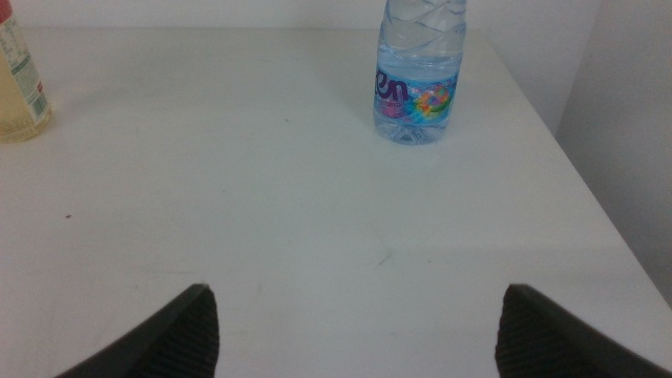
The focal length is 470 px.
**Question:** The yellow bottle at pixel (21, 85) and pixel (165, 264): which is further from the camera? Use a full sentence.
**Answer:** Comparing pixel (165, 264) and the yellow bottle at pixel (21, 85), the more distant object is the yellow bottle at pixel (21, 85).

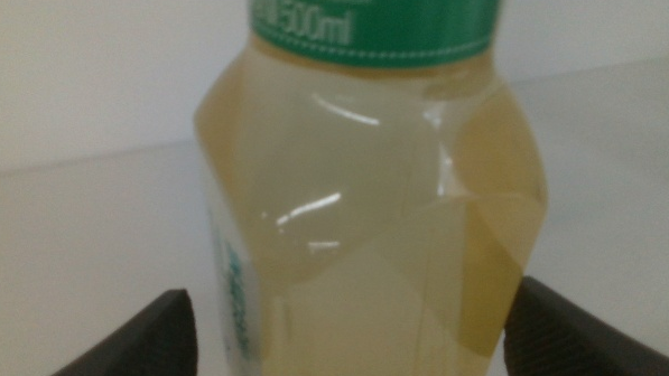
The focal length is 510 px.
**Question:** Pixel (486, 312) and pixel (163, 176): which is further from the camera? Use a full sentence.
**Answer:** Comparing pixel (163, 176) and pixel (486, 312), the more distant object is pixel (163, 176).

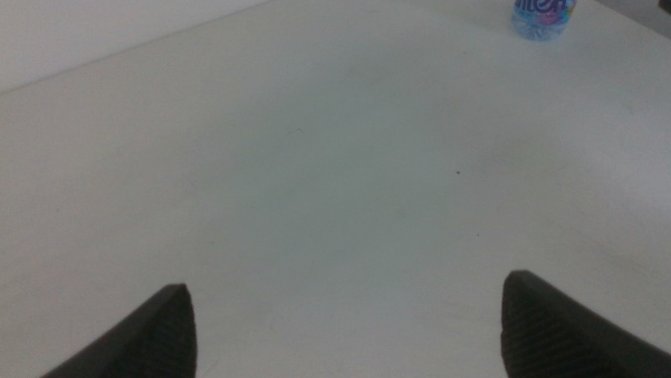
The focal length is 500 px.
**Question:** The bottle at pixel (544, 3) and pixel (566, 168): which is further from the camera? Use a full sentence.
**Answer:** Comparing pixel (566, 168) and the bottle at pixel (544, 3), the more distant object is the bottle at pixel (544, 3).

